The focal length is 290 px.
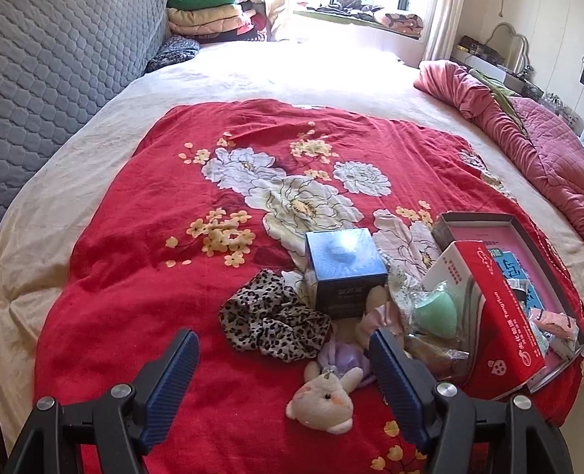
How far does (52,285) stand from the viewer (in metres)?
0.281

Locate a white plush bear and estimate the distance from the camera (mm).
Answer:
(324,401), 209 mm

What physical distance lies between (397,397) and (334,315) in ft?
0.743

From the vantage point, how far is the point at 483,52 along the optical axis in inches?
85.09

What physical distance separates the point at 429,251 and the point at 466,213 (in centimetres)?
12.0

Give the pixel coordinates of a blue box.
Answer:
(345, 267)

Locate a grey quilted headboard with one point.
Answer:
(20, 86)

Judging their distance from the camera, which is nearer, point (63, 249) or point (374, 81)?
point (63, 249)

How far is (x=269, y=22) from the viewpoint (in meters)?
1.971

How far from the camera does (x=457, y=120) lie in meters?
0.887

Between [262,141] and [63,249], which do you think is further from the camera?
[262,141]

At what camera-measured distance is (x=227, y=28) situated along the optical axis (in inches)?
55.35

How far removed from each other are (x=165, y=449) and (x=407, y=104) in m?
1.088

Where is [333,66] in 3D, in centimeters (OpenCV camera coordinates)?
(18.7, -76.0, 109.6)

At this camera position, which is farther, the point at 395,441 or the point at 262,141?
the point at 262,141

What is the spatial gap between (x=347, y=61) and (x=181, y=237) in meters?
1.309

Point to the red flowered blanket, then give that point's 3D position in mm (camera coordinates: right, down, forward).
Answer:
(159, 258), at (-170, 26, 338)

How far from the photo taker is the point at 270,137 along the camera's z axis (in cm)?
56.0

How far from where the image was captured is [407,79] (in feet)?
3.967

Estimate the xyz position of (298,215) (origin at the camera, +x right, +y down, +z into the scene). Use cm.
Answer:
(0.9, -3.0, 40.6)

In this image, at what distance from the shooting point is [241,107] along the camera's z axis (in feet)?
2.032

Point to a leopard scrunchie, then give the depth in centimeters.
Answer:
[273,320], 27.7 centimeters
